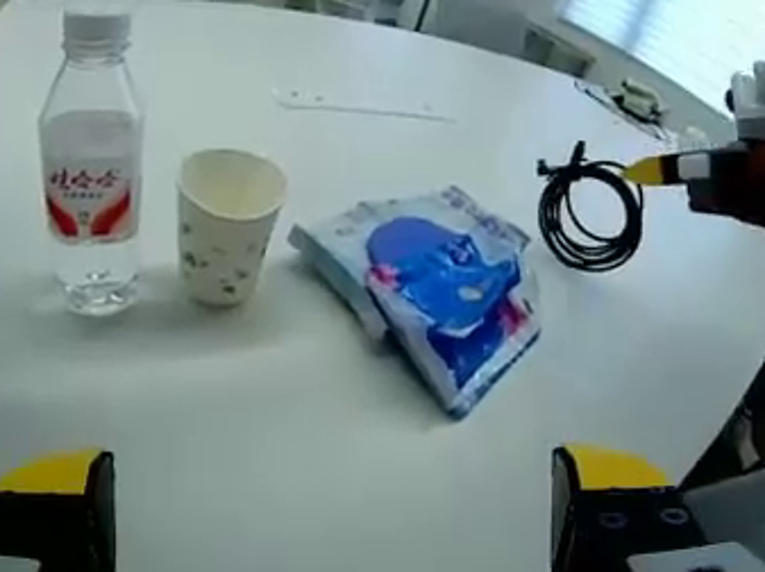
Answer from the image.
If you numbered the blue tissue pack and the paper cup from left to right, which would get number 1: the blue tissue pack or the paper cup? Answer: the paper cup
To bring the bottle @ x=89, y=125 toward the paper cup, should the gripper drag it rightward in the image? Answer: yes
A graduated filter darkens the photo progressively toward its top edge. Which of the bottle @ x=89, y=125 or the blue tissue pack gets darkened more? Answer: the bottle
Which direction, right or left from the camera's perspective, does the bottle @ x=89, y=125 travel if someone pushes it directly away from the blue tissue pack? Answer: left
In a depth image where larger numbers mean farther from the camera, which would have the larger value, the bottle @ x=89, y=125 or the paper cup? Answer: the paper cup
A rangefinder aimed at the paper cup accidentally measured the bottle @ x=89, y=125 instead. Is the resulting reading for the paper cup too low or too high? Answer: too low
